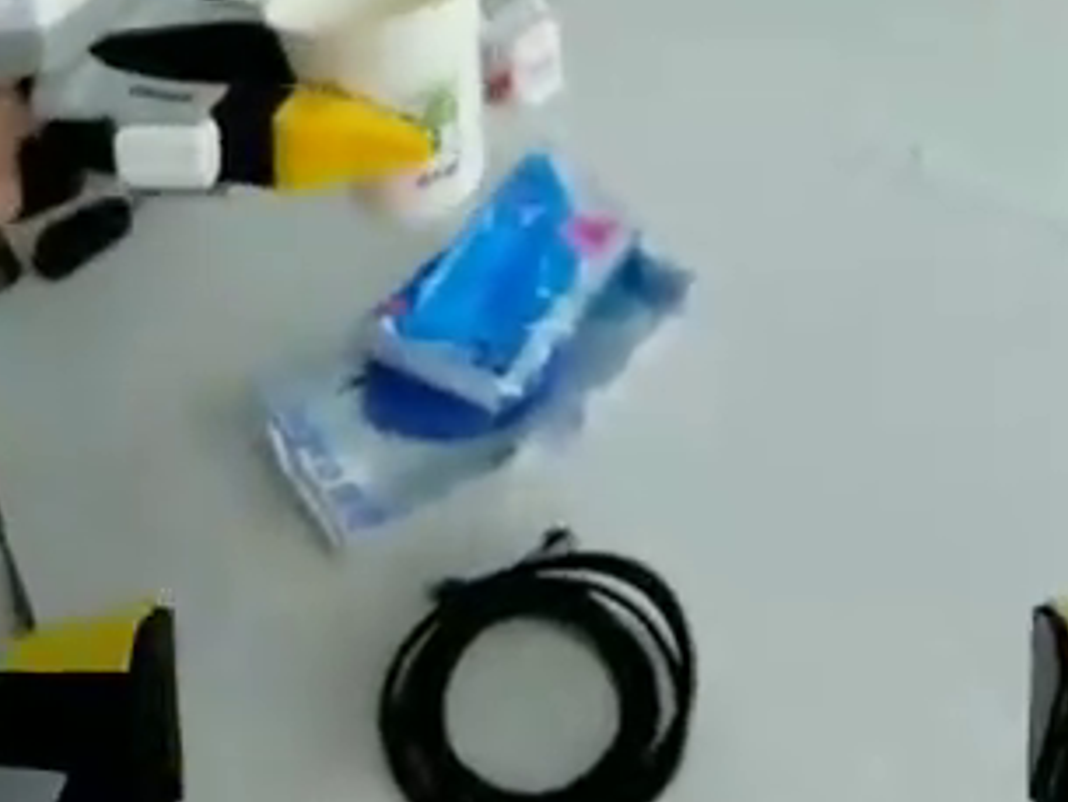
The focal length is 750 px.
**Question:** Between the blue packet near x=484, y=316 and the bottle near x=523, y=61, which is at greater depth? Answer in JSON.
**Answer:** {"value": "bottle"}

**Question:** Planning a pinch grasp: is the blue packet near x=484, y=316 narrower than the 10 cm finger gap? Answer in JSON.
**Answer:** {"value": true}

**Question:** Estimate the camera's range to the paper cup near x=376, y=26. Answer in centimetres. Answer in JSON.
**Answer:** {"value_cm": 19.6}

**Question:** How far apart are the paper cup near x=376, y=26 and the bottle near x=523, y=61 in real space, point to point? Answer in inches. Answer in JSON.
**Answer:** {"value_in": 9.9}

